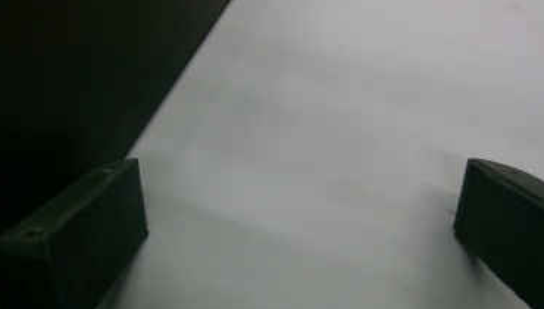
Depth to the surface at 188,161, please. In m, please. It's roughly 0.100m from the lens.
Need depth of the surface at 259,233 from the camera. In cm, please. It's roughly 9.0cm from the lens.
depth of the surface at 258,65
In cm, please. Looks like 11.5cm.
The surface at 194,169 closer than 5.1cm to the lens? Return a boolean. false
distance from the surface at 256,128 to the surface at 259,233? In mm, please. 34mm
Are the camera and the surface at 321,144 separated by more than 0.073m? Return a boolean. true
